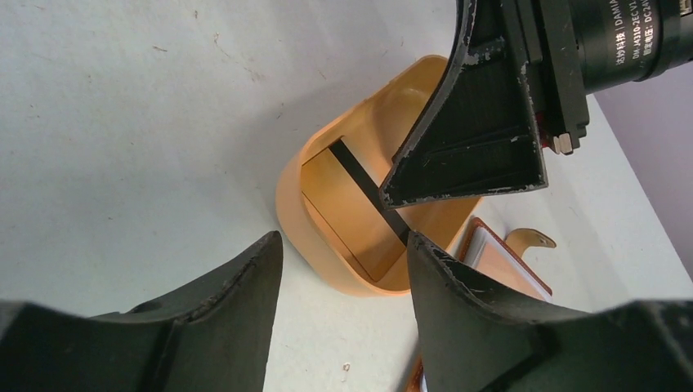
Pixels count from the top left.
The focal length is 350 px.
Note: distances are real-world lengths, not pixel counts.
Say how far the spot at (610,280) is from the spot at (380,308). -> approximately 302mm
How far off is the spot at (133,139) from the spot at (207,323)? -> approximately 148mm
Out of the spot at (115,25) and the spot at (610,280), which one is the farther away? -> the spot at (610,280)
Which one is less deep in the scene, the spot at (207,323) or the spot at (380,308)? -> the spot at (207,323)
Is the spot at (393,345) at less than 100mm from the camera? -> no
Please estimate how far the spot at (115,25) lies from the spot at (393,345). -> approximately 247mm
